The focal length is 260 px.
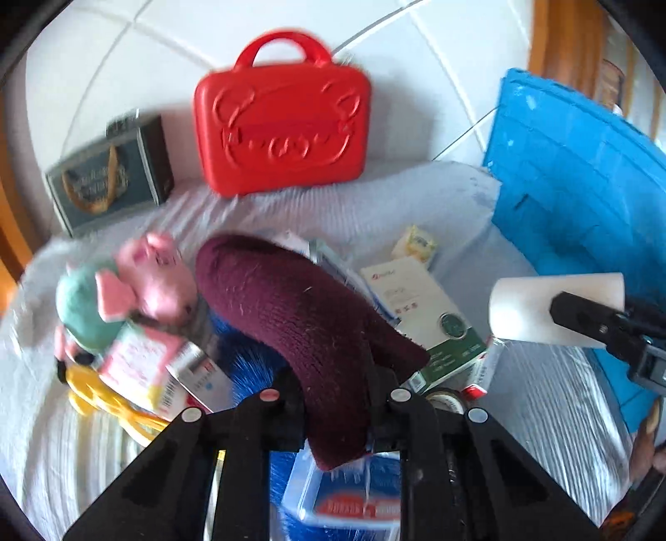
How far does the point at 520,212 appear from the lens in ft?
1.05

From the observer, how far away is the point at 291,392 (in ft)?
0.27

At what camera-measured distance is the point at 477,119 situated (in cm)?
56.8

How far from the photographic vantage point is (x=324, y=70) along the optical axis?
290 millimetres

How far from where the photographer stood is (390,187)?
48.1cm

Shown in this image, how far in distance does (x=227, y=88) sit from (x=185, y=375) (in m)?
0.36

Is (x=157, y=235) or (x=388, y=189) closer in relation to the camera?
(x=157, y=235)

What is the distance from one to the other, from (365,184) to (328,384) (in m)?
0.47

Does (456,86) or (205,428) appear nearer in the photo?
(205,428)

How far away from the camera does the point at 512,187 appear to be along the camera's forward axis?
12.13 inches

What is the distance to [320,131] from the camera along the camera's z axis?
35.6 centimetres

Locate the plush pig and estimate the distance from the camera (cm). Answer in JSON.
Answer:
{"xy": [160, 278], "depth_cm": 21.4}

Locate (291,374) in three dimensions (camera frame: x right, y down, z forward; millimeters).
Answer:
(-15, 35, 91)

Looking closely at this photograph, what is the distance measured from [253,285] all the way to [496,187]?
0.71 meters

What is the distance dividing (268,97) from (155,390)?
38.3 cm

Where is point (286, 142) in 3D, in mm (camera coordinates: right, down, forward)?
(-72, -218, 353)

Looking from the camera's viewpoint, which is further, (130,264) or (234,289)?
(130,264)

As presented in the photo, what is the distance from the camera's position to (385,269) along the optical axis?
0.875ft
